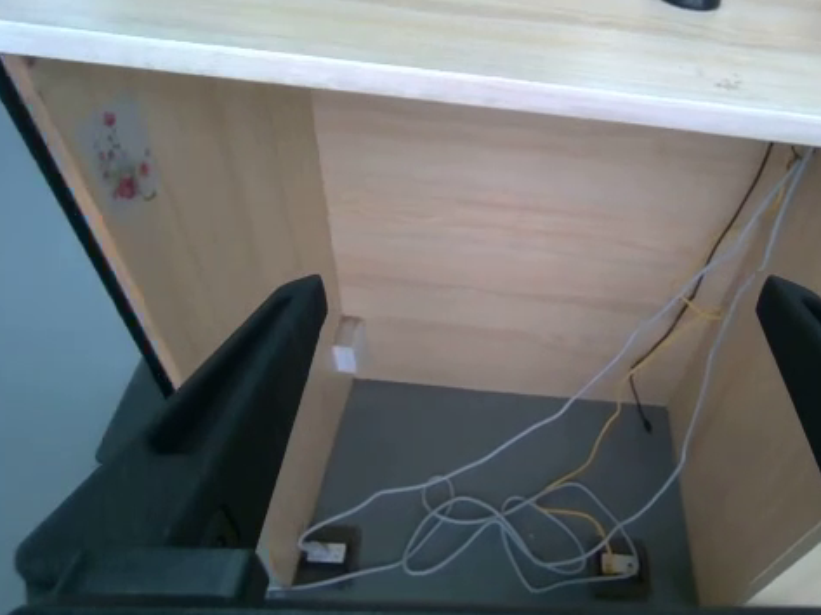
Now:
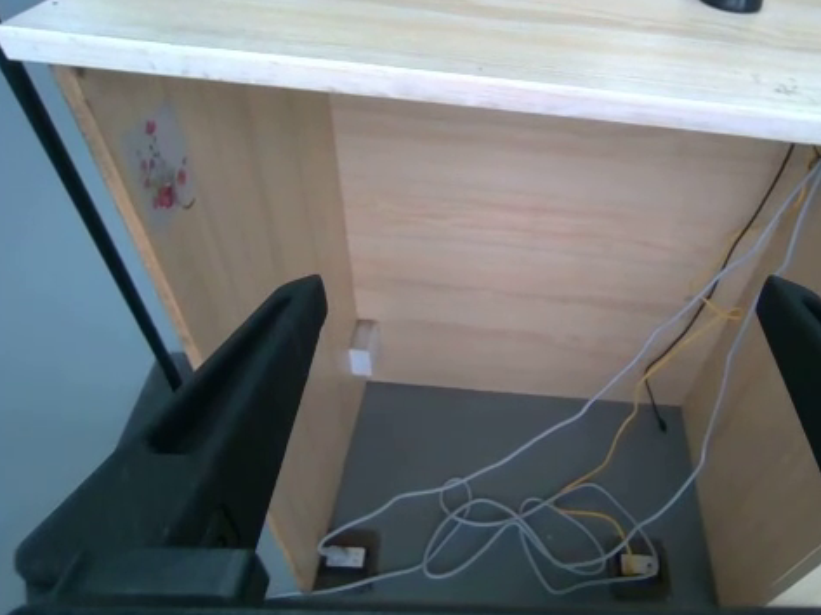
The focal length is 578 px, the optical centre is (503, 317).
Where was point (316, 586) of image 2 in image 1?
[296, 581]
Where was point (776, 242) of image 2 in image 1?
[756, 242]
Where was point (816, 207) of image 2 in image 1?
[794, 207]
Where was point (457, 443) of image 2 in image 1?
[441, 441]
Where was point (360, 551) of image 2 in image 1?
[341, 547]
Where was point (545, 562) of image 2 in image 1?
[526, 560]
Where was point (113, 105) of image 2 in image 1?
[68, 95]
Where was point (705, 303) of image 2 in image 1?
[687, 302]
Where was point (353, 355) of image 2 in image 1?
[337, 352]
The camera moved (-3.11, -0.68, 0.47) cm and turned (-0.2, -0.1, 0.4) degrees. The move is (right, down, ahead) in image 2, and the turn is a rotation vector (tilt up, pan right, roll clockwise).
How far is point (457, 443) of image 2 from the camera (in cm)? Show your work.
Match in image 1: (441, 441)
Lens distortion: small
With the camera's turn undone = (441, 441) rotated by (0.2, 0.1, -0.4) degrees = (443, 439)
Parallax in x = 443 - 457 = -14 px
Pixels from centre = 443 - 503 = -60 px
Depth = (focal length × move right - pixels from centre × move ahead) / parallax = (578 × (-3.11) - (-60) × 0.47) / (-14) = (-1797.58 - (-28.2)) / (-14) = -1769.38 / (-14) = 126.4 cm
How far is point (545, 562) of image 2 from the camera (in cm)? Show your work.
Match in image 1: (526, 560)
Lens distortion: small
With the camera's turn undone = (526, 560) rotated by (0.2, 0.1, -0.4) degrees = (529, 557)
Parallax in x = 529 - 545 = -16 px
Pixels from centre = 529 - 503 = 26 px
Depth = (focal length × move right - pixels from centre × move ahead) / parallax = (578 × (-3.11) - 26 × 0.47) / (-16) = (-1797.58 - 12.22) / (-16) = -1809.8 / (-16) = 113.1 cm
